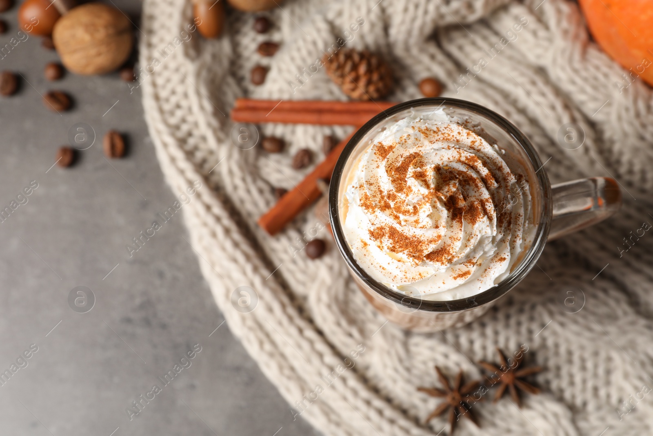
When the latte drink and the cinnamon stick near (313, 106) are compared by distance to the camera, the closer is the latte drink.
For the glass cup rim versus the star anise pod near (511, 377), the deeper object is the star anise pod.
Measured point to point, the star anise pod near (511, 377) and the cinnamon stick near (313, 106) are 16.0 centimetres apart.
Between the pine cone and the glass cup, the one that lies farther from the camera is the pine cone.
Comparing the surface at (54, 80) with the surface at (570, 309), the nearer to the camera is the surface at (570, 309).
